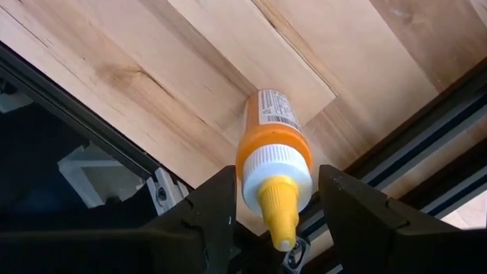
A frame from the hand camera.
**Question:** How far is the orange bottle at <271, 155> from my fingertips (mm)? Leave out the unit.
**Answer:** 18

